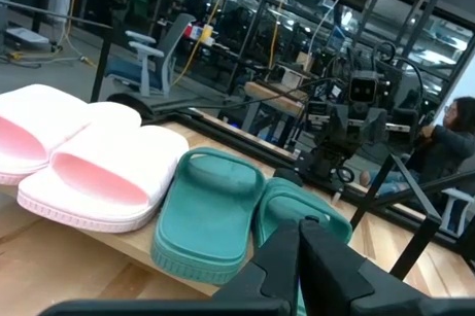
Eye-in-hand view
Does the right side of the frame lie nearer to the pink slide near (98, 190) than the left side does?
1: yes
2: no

2

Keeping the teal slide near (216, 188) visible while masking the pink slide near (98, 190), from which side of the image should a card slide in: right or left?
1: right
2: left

2

